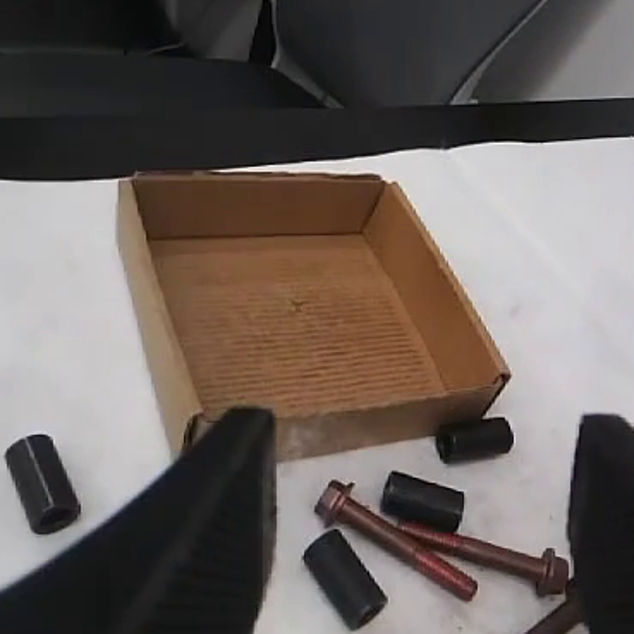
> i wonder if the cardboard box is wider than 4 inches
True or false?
True.
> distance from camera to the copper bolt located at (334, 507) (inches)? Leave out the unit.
14
